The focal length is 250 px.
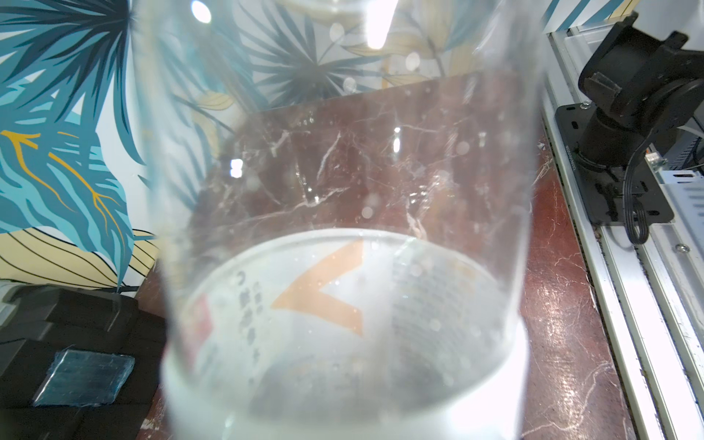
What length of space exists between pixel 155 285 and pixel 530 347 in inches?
23.57

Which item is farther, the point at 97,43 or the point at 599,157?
the point at 97,43

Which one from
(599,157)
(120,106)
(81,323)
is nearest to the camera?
(81,323)

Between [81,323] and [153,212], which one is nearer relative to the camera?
[81,323]

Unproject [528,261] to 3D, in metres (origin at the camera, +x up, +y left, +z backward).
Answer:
(-0.050, -0.218, -0.305)

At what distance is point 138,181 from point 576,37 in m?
0.91

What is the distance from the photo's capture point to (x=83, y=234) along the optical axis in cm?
43.4

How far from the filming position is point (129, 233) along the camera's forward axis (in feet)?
1.63

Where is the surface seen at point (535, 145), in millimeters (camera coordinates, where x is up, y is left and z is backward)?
(106, -285, -384)

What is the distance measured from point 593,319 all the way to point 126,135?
79.1 centimetres

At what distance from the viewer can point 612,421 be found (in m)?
0.22

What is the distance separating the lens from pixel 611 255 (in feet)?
0.92

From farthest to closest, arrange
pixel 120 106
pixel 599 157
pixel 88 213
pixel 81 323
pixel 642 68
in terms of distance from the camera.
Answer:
pixel 120 106 > pixel 88 213 > pixel 599 157 > pixel 81 323 > pixel 642 68

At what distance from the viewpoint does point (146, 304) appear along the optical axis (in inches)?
17.65

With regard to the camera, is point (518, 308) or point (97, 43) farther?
point (97, 43)

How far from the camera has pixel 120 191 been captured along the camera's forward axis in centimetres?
48.5

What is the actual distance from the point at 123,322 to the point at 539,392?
47.4cm

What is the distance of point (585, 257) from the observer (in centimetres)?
29.6

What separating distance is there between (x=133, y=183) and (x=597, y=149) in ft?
2.55

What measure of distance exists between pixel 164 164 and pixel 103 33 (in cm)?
26.3

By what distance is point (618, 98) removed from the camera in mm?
239

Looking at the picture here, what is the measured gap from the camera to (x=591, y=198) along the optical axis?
311 mm

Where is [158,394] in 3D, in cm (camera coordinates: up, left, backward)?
(-23.7, 27.8, -35.3)
